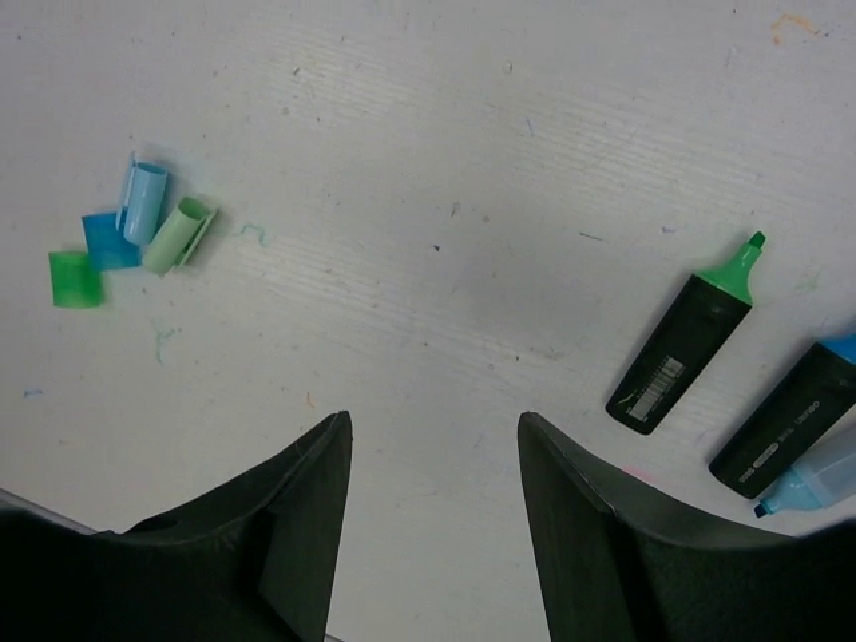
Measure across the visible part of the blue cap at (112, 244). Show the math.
True span: about 3.0 cm
Endpoints: (106, 213), (117, 269)
Apparent span = sqrt((117 - 106)^2 + (269 - 213)^2) = 57 px
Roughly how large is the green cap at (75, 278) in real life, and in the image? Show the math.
True span: about 3.2 cm
Endpoints: (73, 251), (79, 308)
Apparent span = sqrt((79 - 73)^2 + (308 - 251)^2) = 57 px
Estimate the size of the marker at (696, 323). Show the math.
True span: about 9.7 cm
Endpoints: (621, 421), (763, 237)
Apparent span = sqrt((763 - 621)^2 + (421 - 237)^2) = 232 px
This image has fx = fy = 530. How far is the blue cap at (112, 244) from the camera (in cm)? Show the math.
Depth = focal length * true span / apparent span = 530 * 3.0 / 57 = 27.9 cm
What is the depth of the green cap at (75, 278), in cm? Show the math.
Depth = focal length * true span / apparent span = 530 * 3.2 / 57 = 29.8 cm
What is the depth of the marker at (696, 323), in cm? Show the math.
Depth = focal length * true span / apparent span = 530 * 9.7 / 232 = 22.2 cm
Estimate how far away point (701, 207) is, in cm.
22.3
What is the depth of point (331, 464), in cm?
11.4
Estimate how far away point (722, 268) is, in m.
0.217
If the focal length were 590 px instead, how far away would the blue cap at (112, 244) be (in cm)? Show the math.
Depth = focal length * true span / apparent span = 590 * 3.0 / 57 = 31.1 cm
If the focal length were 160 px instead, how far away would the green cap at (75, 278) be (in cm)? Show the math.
Depth = focal length * true span / apparent span = 160 * 3.2 / 57 = 9.0 cm
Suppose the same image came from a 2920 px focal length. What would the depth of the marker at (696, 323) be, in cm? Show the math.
Depth = focal length * true span / apparent span = 2920 * 9.7 / 232 = 122.1 cm
